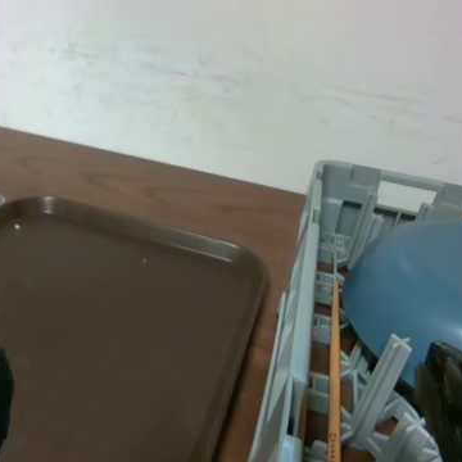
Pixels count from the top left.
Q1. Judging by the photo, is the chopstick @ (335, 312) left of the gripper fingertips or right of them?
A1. right

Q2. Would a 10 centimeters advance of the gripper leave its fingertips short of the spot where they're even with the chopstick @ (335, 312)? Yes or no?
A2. yes

